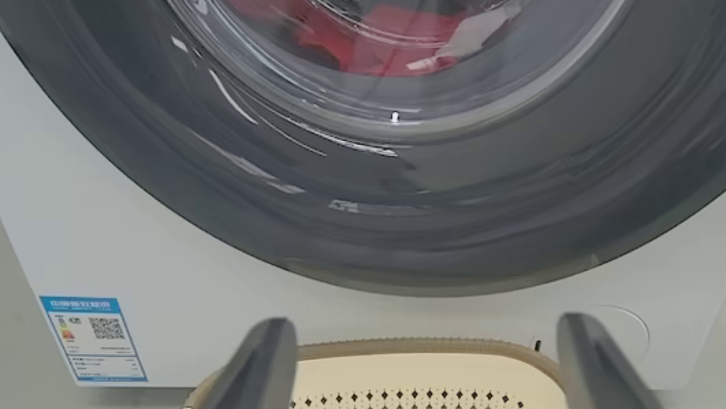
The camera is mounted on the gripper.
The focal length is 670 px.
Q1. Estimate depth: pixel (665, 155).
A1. 365 mm

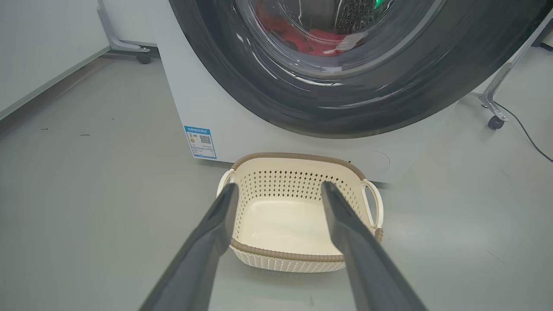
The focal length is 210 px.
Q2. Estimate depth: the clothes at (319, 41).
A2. 346 mm

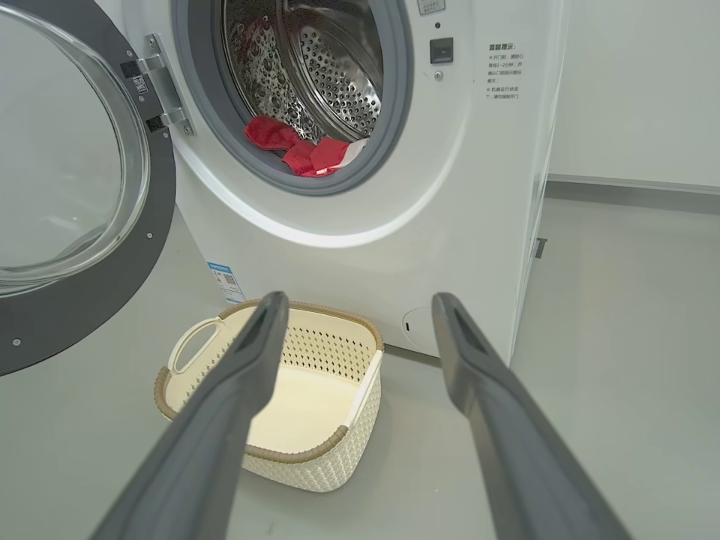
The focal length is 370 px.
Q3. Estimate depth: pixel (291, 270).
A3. 574 mm

